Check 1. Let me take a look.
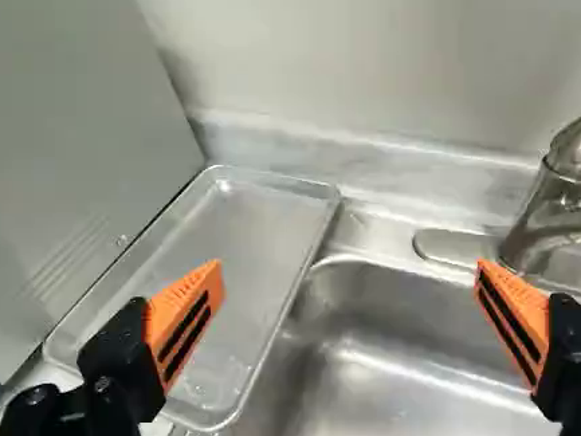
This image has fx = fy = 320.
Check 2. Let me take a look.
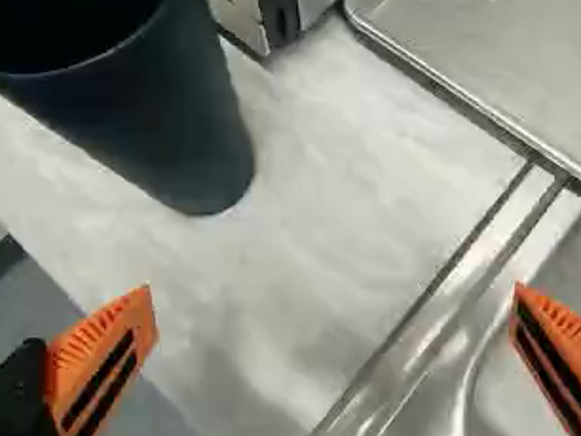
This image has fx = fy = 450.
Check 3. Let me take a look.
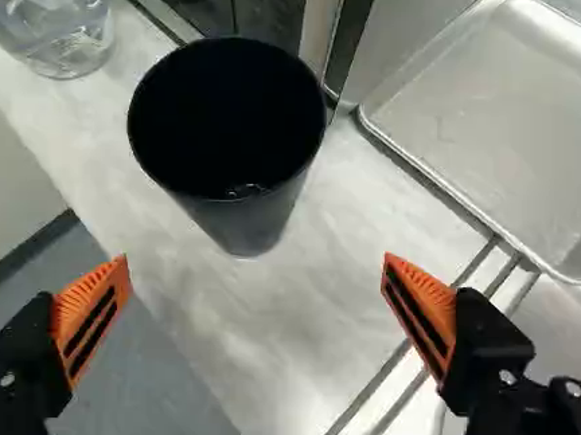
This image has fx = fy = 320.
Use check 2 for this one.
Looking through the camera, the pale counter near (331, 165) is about 295 mm away.
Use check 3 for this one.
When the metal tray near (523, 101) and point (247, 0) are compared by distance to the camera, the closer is point (247, 0).
